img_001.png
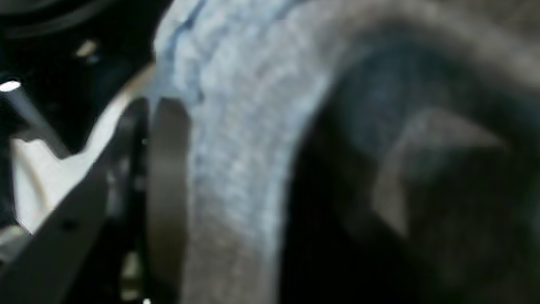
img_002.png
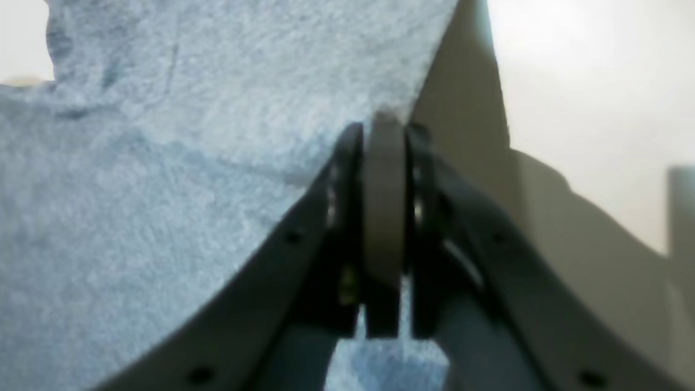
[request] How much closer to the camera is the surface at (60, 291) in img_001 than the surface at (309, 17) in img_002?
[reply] 11.5 centimeters
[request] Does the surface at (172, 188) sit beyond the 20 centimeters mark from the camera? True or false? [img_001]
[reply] false
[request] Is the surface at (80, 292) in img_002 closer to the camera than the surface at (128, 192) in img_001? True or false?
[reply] false
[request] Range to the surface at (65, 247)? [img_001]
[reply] about 7.5 centimeters
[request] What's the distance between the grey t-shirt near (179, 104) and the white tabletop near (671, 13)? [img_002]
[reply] about 18.4 centimeters
